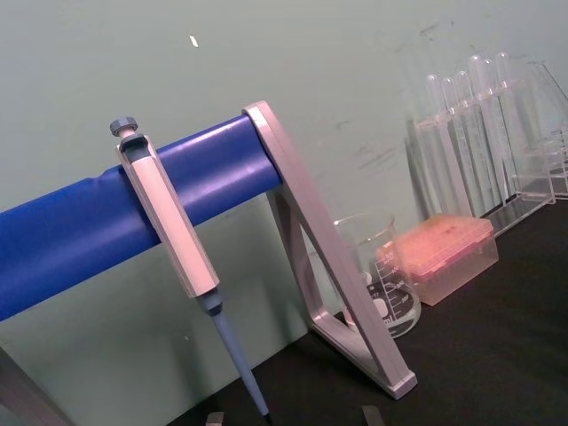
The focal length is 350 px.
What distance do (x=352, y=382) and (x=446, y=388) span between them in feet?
0.300

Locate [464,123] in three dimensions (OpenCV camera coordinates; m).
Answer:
(0.286, -0.134, 0.555)

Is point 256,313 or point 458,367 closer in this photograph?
point 458,367

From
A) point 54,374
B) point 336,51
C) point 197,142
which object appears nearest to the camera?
point 197,142

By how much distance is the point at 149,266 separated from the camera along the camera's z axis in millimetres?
375

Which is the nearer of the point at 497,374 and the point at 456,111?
the point at 497,374

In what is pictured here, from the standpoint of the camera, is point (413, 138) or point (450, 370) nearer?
point (450, 370)

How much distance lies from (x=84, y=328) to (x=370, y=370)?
0.987 feet

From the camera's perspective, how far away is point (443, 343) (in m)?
0.368

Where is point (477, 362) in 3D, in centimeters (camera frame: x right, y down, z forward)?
(18.4, 14.8, 33.1)

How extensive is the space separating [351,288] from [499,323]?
0.180 m

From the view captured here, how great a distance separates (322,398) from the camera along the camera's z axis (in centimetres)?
35.9

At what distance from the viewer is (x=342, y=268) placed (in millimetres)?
316

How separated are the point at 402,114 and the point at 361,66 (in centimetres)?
9.8

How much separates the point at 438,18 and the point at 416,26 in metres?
0.048

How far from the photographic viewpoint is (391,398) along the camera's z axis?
12.96 inches

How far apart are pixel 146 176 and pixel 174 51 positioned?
8.95 inches

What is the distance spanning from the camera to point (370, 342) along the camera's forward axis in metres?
0.321

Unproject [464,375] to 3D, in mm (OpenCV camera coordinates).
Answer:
(167, 157, 323)

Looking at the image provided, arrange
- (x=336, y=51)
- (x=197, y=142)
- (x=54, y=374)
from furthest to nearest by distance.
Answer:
1. (x=336, y=51)
2. (x=54, y=374)
3. (x=197, y=142)

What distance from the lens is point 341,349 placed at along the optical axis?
1.299ft

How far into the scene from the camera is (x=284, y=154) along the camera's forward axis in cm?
29.4

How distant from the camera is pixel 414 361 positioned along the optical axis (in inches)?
14.15
